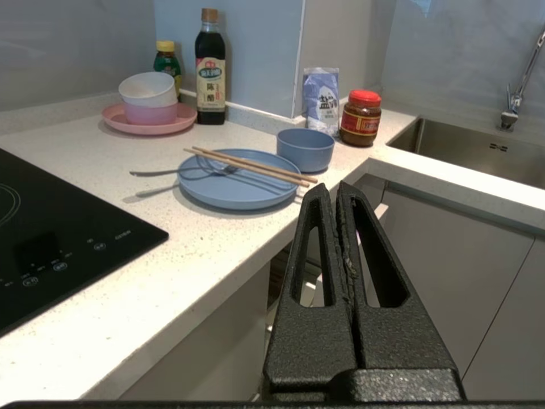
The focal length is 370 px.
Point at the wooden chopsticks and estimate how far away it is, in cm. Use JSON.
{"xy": [252, 166], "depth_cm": 63.5}
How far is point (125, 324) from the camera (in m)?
0.36
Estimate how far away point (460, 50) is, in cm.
115.6
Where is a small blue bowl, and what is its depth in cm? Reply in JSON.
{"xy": [305, 149], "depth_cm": 67.2}
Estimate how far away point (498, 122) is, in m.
1.17
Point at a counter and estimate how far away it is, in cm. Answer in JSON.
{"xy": [209, 250], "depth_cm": 46.9}
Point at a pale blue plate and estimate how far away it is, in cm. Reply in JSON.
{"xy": [237, 184], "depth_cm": 62.3}
